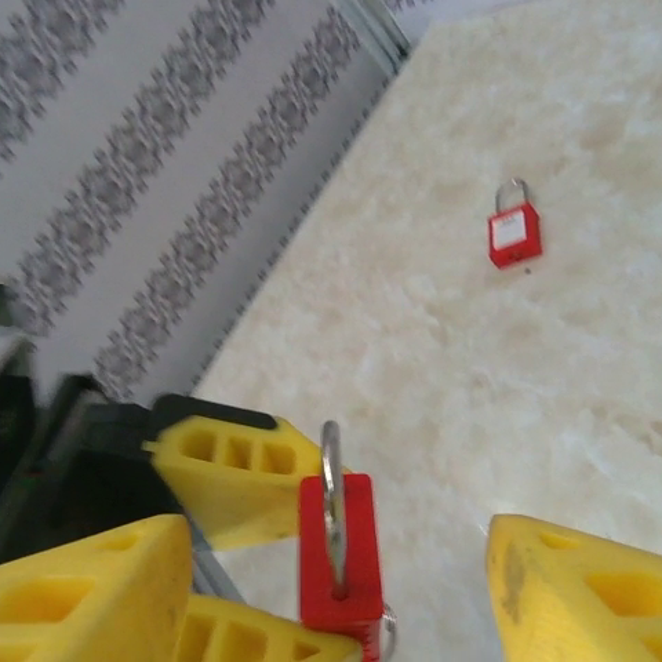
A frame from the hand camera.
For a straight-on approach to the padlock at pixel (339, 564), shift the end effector 0.1cm to the right and 3.3cm down.
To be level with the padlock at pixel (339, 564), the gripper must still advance 2.4cm.
